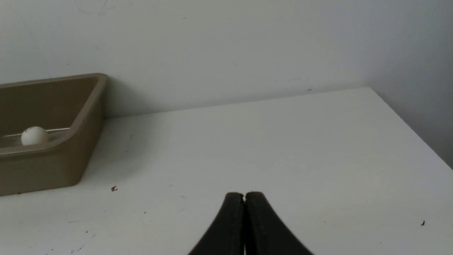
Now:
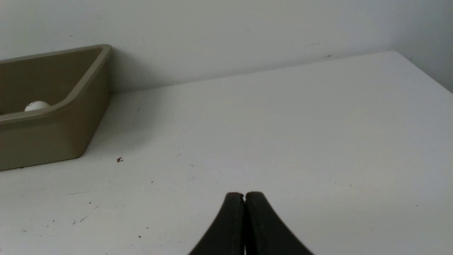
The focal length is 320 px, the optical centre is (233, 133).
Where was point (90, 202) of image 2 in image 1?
[86, 231]
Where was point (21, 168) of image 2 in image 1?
[18, 194]
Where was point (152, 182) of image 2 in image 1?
[145, 211]
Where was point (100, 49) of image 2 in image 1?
[97, 78]
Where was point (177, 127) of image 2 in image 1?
[169, 156]
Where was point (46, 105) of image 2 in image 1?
[42, 131]
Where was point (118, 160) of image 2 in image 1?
[112, 189]
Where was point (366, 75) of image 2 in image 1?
[345, 108]
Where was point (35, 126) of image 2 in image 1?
[35, 157]
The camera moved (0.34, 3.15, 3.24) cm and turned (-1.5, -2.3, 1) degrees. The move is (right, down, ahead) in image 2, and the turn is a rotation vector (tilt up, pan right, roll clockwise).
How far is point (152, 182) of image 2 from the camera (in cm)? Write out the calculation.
Match in image 1: (145, 211)
Lens distortion: small
Corrected for the turn = (145, 211) rotated by (1.5, 2.3, -1) degrees = (160, 203)
Shift in y = 203 - 182 = 21 px
Pixels from centre = 203 - 133 = 70 px
Depth = (focal length * move down - pixels from centre * move ahead) / shift = (320 * 3.15 - 70 * 3.24) / 21 = (1008 - 226.8) / 21 = 781.2 / 21 = 37.2 cm
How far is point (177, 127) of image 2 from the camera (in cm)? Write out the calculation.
Match in image 1: (169, 156)
Lens distortion: small
Corrected for the turn = (169, 156) rotated by (1.5, 2.3, -1) degrees = (183, 148)
Shift in y = 148 - 127 = 21 px
Pixels from centre = 148 - 133 = 15 px
Depth = (focal length * move down - pixels from centre * move ahead) / shift = (320 * 3.15 - 15 * 3.24) / 21 = (1008 - 48.6) / 21 = 959.4 / 21 = 45.7 cm
